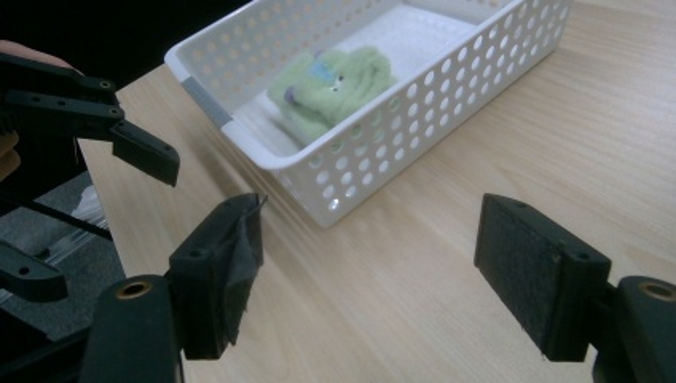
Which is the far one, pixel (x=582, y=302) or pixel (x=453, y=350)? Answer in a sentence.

Out of pixel (x=582, y=302) and pixel (x=453, y=350), the one further from the camera is pixel (x=453, y=350).

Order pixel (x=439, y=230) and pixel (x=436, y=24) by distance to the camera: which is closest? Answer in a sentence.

Out of pixel (x=439, y=230) and pixel (x=436, y=24), closest to the camera is pixel (x=439, y=230).

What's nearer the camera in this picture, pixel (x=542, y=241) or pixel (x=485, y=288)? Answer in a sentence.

Between pixel (x=542, y=241) and pixel (x=485, y=288), the lens is nearest to pixel (x=542, y=241).

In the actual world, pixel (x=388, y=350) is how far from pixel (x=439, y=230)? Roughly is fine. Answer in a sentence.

Measured point to point, pixel (x=388, y=350) and pixel (x=439, y=230) are 8 cm apart.

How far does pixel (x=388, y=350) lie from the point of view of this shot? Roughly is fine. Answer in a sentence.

Measured from the camera, pixel (x=388, y=350) is 19 cm away.

